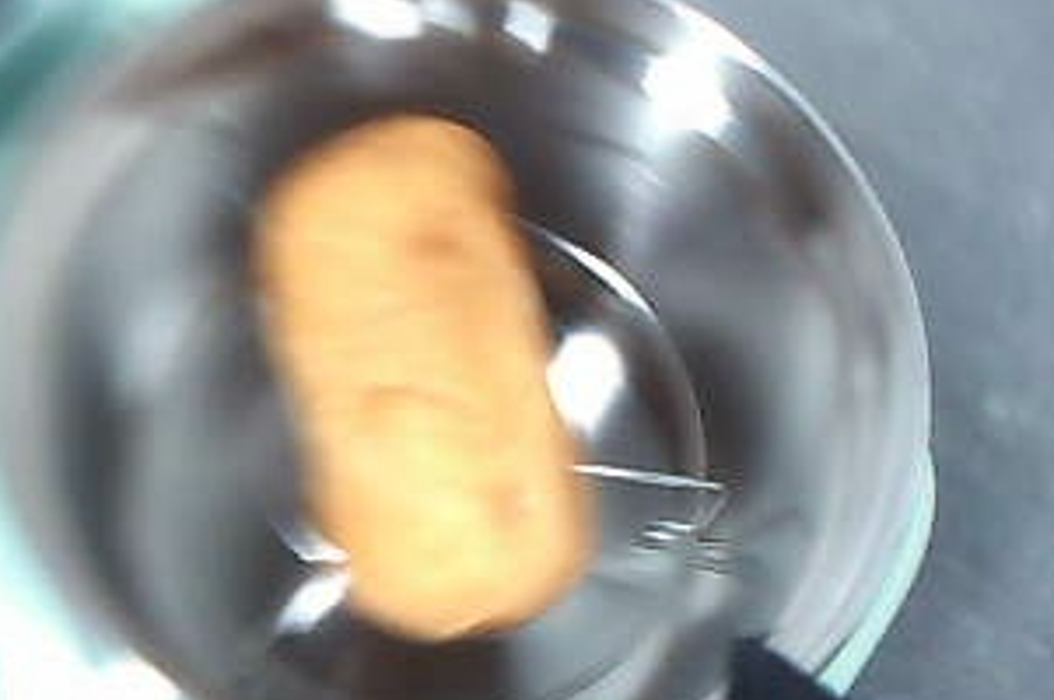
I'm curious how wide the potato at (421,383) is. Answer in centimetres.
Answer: Approximately 4.6 centimetres.
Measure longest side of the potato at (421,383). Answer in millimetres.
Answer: Approximately 90 millimetres.
